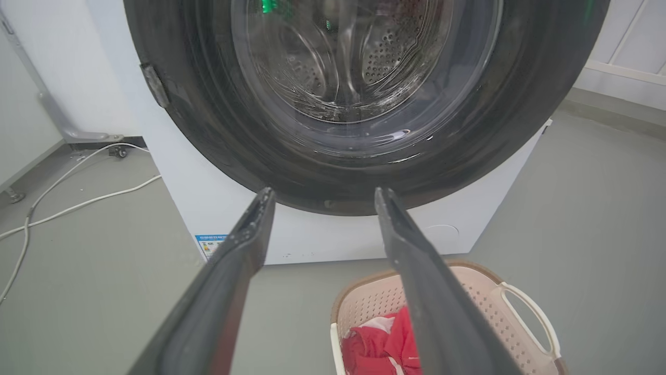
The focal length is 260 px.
Would point (614, 287) be farther from the viewpoint than point (367, 143)?

Yes

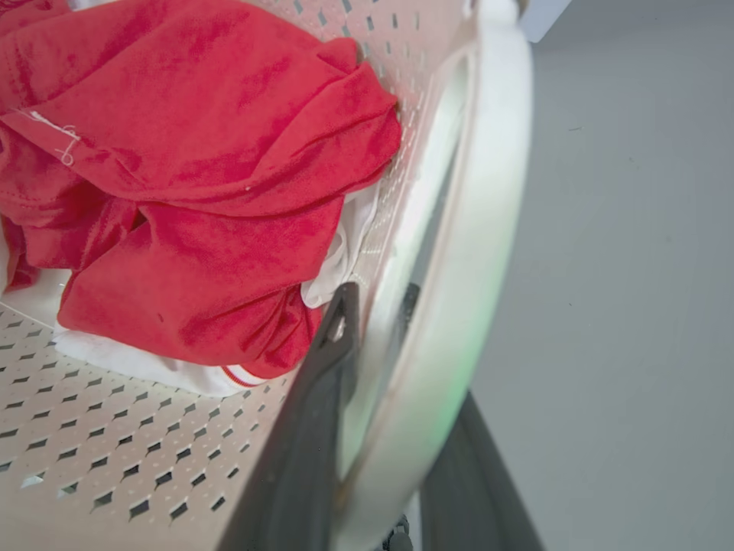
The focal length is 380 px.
Would point (664, 295) be farther from the viewpoint than point (159, 98)?

Yes

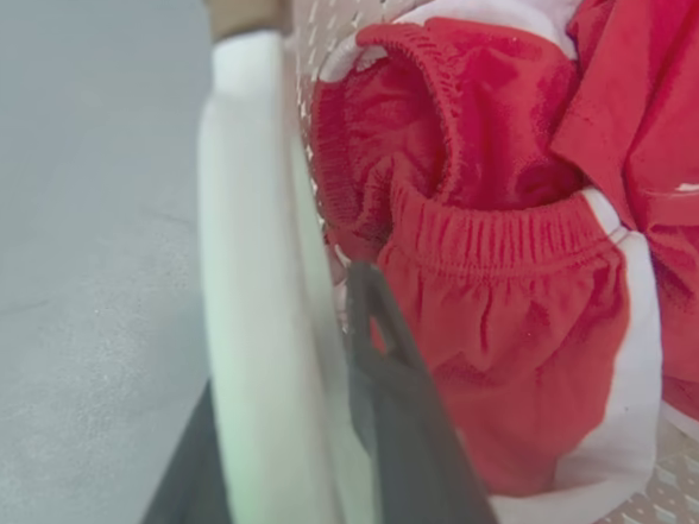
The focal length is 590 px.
Would point (389, 102) be farther from the viewpoint than point (87, 291)?

No

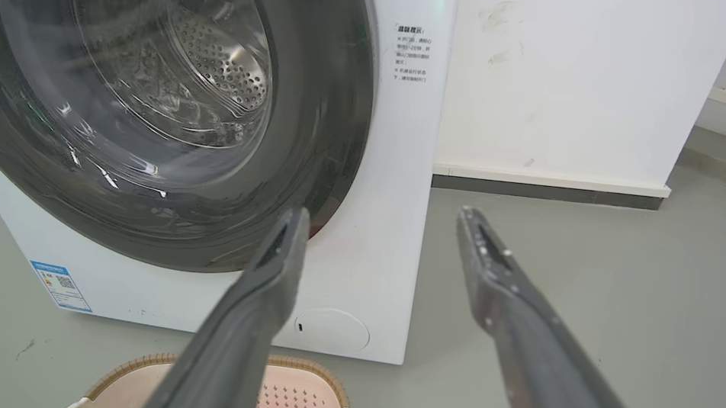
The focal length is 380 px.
Would point (126, 262) be farther from the viewpoint than point (252, 300)?

Yes

